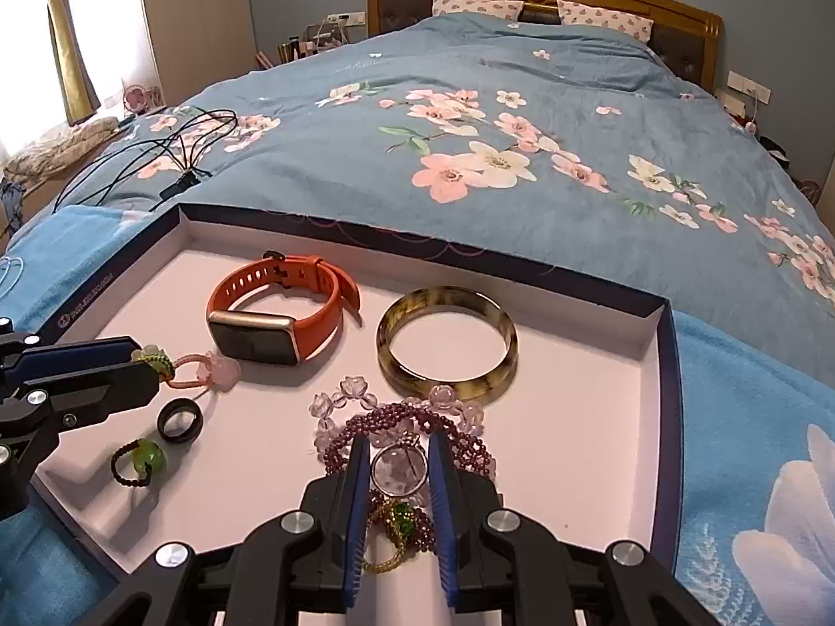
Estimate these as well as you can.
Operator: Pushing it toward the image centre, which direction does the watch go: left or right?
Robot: right
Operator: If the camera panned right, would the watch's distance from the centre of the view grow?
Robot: yes
